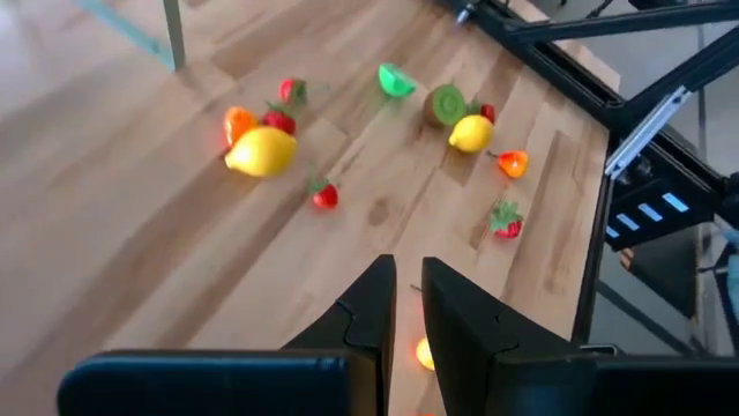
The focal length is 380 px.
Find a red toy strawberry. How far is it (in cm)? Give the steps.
Location: (506, 220)
Endpoints: (504, 237), (509, 203)
Size in pixels = √((509 - 504)² + (237 - 203)²) = 34 px
Physical size ≈ 3.8 cm
Depth = focal length × physical size / size in pixels = 380 × 3.8 / 34 = 42.5 cm
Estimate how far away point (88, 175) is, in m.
0.290
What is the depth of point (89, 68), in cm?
32.6
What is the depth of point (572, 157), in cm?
54.2
